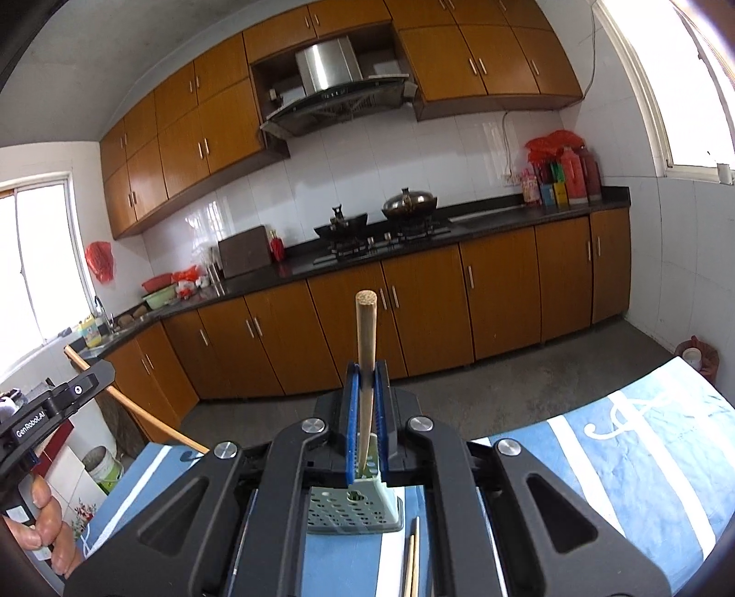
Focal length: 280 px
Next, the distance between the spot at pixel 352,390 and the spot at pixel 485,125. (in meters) 2.08
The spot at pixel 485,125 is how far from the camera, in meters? 1.57
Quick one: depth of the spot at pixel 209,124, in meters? 1.35
